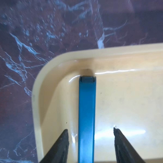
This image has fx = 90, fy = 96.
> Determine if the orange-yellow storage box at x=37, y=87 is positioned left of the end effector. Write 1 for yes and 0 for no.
1
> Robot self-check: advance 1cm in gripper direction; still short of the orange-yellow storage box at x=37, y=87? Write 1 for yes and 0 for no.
1
